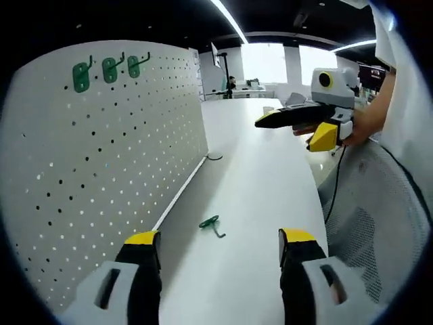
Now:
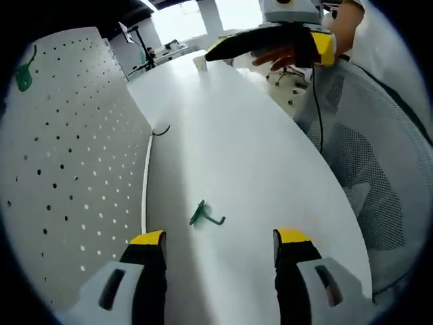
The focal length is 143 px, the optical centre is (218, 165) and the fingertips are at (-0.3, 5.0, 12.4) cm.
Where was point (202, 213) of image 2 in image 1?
[211, 224]
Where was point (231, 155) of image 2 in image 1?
[255, 196]
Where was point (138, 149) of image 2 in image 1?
[187, 166]
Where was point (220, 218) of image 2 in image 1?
[221, 233]
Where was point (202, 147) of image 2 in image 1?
[238, 182]
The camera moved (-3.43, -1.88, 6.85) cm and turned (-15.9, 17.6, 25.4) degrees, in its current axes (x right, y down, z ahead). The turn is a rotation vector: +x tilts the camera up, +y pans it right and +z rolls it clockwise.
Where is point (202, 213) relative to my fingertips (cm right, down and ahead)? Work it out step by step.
Same point in image 1: (211, 224)
Lens distortion: too large to triangulate
Depth: about 21.4 cm
Right of the camera: about -2.5 cm
Down from the camera: about 7.4 cm
Offset = (right, down, depth) - fingertips = (-2.5, 7.4, 21.4) - (-0.3, 5.0, 12.4) = (-2.2, 2.4, 9.0) cm
If I closed now, would that point be between the fingertips? no
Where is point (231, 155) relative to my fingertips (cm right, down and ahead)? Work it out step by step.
Same point in image 1: (255, 196)
Lens distortion: too large to triangulate
Depth: about 26.9 cm
Right of the camera = (x - centre x) * depth / focal length = (231 - 218) * 26.9 / 143 = 2.4 cm
Down from the camera = (y - centre y) * depth / focal length = (155 - 165) * 26.9 / 143 = -1.9 cm
Offset = (right, down, depth) - fingertips = (2.4, -1.9, 26.9) - (-0.3, 5.0, 12.4) = (2.7, -6.9, 14.5) cm
If I closed now, would that point be between the fingertips? no
